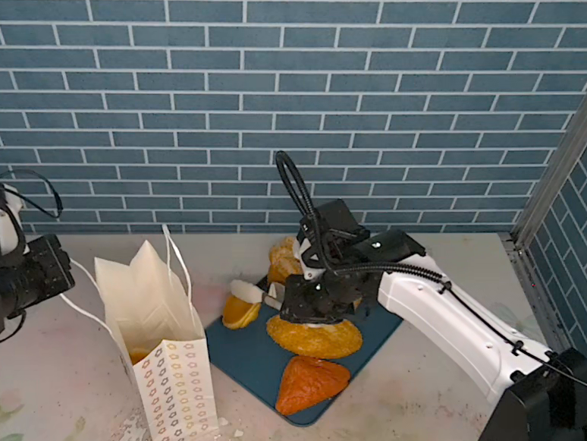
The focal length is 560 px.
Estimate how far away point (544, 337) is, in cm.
109.4
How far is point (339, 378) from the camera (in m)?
0.98
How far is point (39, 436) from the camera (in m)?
0.94
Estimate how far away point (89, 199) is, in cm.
121.1
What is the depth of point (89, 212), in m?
1.24
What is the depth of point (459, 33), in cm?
93.5
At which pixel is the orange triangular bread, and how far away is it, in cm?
(305, 382), 95.5 cm
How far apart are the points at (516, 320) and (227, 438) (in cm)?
62.4
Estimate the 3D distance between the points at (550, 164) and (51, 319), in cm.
105.3
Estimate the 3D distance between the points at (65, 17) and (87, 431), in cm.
68.9
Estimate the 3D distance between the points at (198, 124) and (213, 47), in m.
0.16
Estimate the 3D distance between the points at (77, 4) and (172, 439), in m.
0.72
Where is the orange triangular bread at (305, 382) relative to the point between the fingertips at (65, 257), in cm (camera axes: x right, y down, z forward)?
34.0, 20.3, 22.9
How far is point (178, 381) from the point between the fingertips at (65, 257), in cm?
24.2
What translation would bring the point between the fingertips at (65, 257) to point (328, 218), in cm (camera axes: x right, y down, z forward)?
33.8, -4.9, -2.1
